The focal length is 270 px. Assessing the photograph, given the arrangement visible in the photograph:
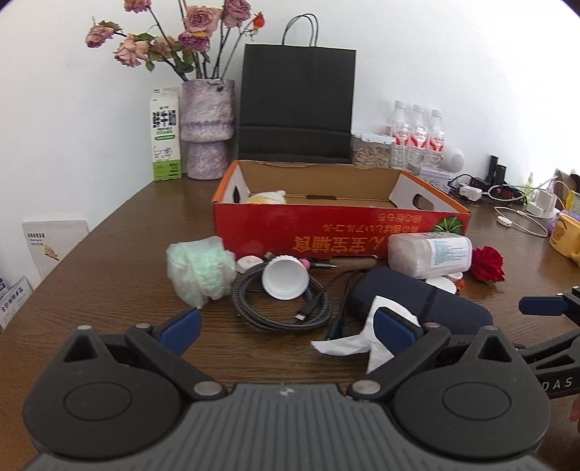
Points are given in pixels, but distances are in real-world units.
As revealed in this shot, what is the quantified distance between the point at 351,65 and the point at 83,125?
0.79 m

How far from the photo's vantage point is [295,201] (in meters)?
0.50

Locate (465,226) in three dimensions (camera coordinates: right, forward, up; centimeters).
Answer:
(24.2, 31.2, 2.2)

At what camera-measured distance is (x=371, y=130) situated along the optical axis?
0.68 meters

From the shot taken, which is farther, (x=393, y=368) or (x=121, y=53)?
(x=121, y=53)

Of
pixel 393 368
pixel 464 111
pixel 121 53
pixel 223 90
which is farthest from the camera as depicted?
pixel 464 111

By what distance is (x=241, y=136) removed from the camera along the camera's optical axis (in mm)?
575

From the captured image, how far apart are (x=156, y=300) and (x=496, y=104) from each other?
1.06m

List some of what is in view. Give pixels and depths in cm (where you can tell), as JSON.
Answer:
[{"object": "black paper bag", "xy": [297, 104], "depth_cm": 54.9}, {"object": "white cap", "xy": [284, 281], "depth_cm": 25.0}, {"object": "yellow mug", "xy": [567, 235]}, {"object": "coiled cable", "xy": [279, 301]}, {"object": "green-white wad", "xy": [199, 269], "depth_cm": 21.2}, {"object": "red cardboard box", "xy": [340, 232], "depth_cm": 30.2}]

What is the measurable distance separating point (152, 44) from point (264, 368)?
2.283 ft

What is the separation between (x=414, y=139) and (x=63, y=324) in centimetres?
81.3

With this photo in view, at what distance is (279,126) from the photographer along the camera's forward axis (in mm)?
572

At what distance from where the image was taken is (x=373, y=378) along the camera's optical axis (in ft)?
0.21

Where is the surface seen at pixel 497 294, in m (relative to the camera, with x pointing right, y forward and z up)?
(0.267, 0.265, -0.066)

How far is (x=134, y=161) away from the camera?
26.83 inches

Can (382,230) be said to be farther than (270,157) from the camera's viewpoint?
No

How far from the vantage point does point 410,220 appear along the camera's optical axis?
0.30m

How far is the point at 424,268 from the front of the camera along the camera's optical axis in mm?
251
